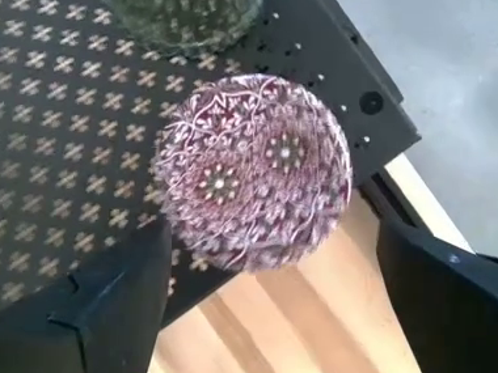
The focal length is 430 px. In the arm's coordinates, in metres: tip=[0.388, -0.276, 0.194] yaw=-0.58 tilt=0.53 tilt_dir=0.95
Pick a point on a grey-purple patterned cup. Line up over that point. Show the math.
Grey-purple patterned cup: at (254, 173)
Going straight down, the gripper lands at: (275, 235)
Gap right in the image ≈ -0.006 m
Gap up in the image ≈ 0.019 m
Image right, in the arm's axes = (cos(yaw), sin(yaw)) = (cos(-0.58), sin(-0.58)) = (0.836, -0.548)
Image up, in the arm's axes = (-sin(yaw), cos(yaw)) = (0.548, 0.836)
Move = gap right × image right + gap up × image up = -0.006 × (0.836, -0.548) + 0.019 × (0.548, 0.836) = (0.005, 0.019) m
Target = tip + move = (0.388, -0.276) + (0.005, 0.019) = (0.393, -0.257) m
Distance to move = √(0.005² + 0.019²) = 0.01965 m
Lined up before the move (within 0.02 m)? 0.01965 < 0.02, so yes
